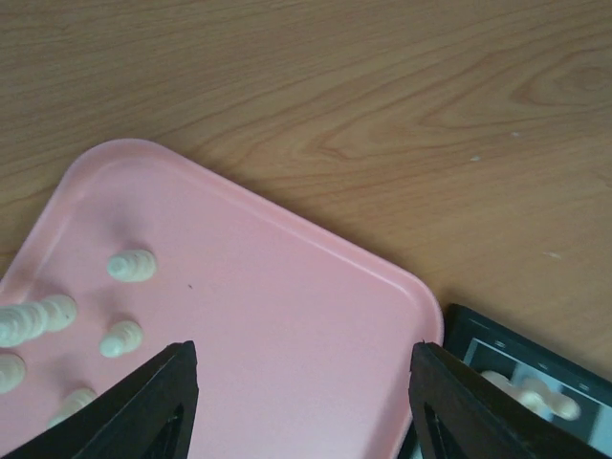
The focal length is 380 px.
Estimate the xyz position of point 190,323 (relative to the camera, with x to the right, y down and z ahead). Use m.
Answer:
(-0.060, 0.050, 0.202)

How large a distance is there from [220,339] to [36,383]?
0.09 meters

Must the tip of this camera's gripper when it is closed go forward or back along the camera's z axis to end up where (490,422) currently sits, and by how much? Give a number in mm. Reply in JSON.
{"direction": "back", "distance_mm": 38}

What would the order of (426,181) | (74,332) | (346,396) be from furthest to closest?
(426,181) > (346,396) > (74,332)

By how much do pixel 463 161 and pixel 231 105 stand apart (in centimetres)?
15.0

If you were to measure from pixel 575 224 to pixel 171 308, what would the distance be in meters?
0.27

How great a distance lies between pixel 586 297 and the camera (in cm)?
24.9

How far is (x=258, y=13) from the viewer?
225 mm

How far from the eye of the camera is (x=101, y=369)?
0.19m

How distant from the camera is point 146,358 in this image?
0.20 metres

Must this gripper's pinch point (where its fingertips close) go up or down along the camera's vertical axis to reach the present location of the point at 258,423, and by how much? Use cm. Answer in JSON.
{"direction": "down", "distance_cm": 7.1}

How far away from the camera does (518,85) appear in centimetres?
25.2

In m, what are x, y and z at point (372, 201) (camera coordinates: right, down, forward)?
(0.043, -0.018, 0.228)

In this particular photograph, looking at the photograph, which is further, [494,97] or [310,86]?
[494,97]

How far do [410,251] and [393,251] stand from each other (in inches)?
0.44

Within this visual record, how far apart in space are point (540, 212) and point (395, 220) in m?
0.10

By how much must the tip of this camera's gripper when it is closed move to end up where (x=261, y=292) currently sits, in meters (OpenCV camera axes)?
(-0.024, 0.000, 0.115)

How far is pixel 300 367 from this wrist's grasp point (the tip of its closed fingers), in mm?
123

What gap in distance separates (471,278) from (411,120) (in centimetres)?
10.8

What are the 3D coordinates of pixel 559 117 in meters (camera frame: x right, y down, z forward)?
(0.178, -0.079, 0.256)

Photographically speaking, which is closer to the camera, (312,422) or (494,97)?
(312,422)

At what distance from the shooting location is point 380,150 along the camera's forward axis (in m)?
0.23

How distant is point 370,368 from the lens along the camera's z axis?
217 mm

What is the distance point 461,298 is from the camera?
23.3cm

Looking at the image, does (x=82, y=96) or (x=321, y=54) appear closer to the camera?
(x=82, y=96)

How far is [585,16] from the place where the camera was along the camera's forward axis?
0.870 ft

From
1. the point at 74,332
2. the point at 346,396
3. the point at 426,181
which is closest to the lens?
the point at 74,332
